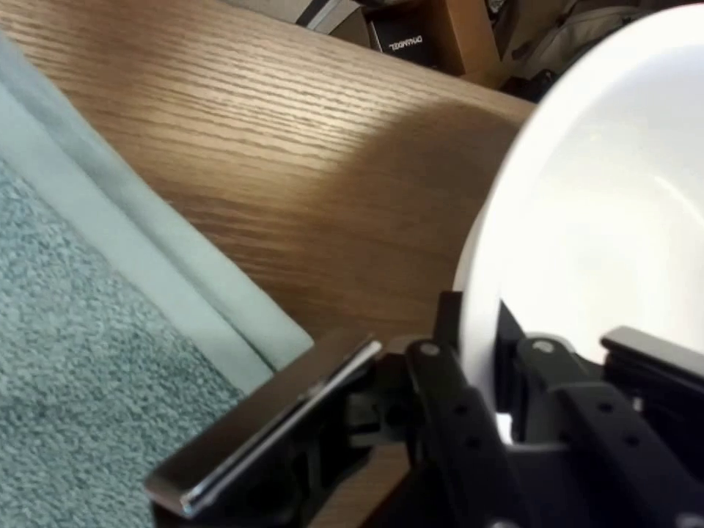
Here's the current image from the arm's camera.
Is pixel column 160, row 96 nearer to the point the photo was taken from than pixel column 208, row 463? no
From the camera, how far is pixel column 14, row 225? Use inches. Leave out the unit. 6.2
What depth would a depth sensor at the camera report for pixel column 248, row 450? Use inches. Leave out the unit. 3.7
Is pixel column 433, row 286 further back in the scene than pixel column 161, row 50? yes
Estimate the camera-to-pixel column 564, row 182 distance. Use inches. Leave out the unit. 7.6
